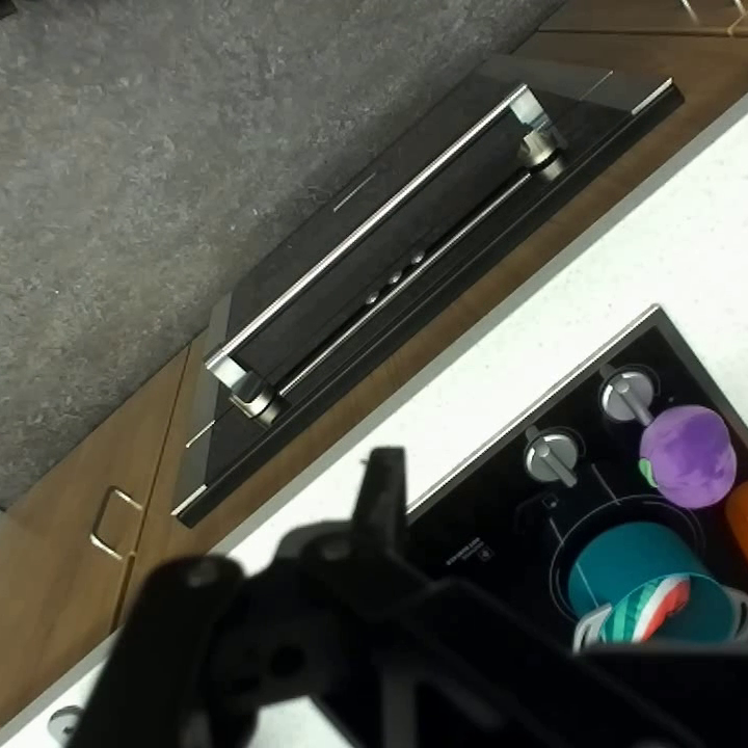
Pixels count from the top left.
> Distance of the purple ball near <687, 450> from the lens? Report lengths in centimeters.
53.8 cm
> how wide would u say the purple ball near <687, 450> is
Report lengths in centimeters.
6.7 cm
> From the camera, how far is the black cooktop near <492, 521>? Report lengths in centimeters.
60.2 cm
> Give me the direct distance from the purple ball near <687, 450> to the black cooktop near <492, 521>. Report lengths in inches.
6.4 in
